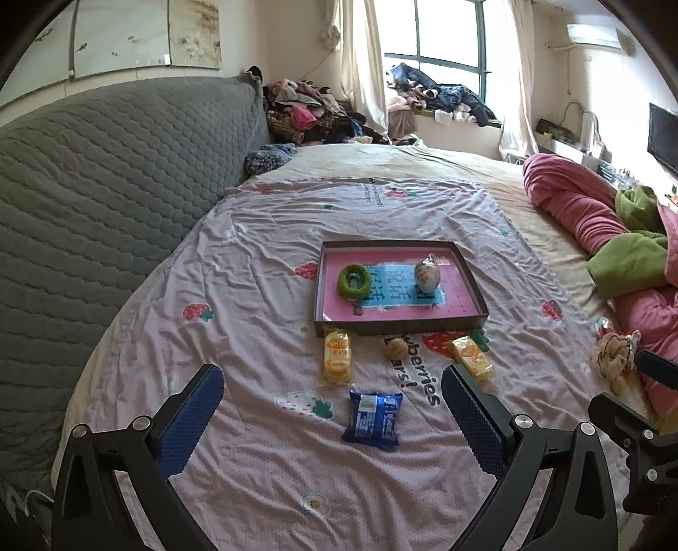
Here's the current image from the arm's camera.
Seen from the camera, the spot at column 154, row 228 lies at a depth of 59.6 centimetres.
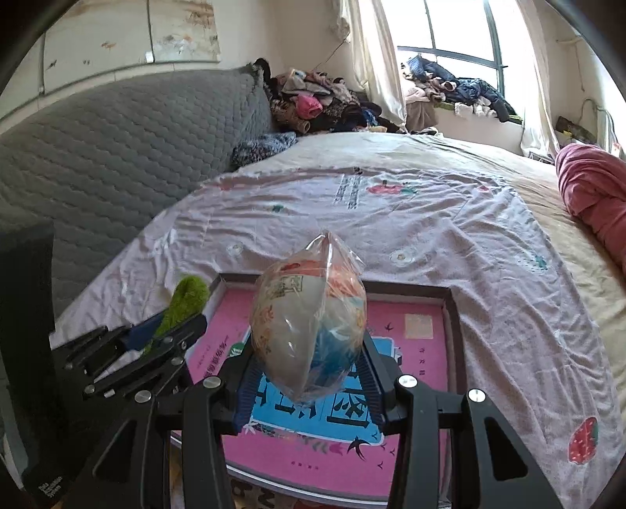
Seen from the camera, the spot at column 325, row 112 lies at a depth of 130.6 centimetres.
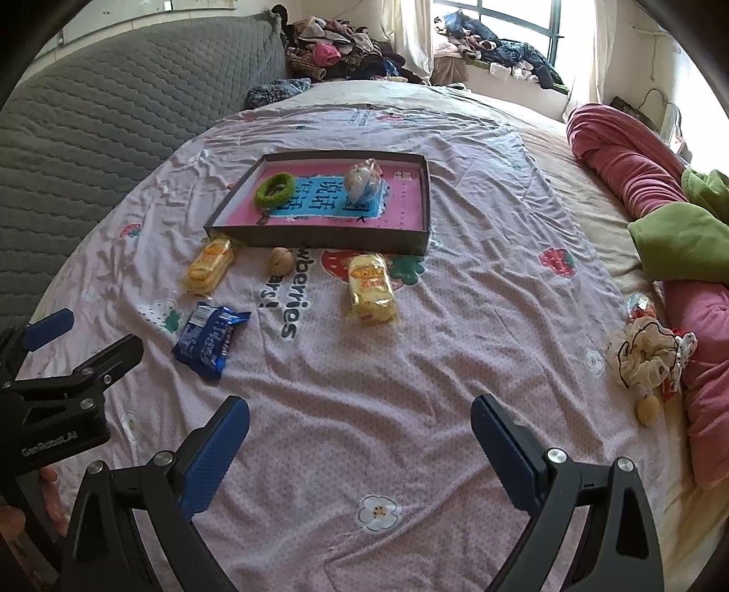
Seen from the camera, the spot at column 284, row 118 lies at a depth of 65.5 centimetres.
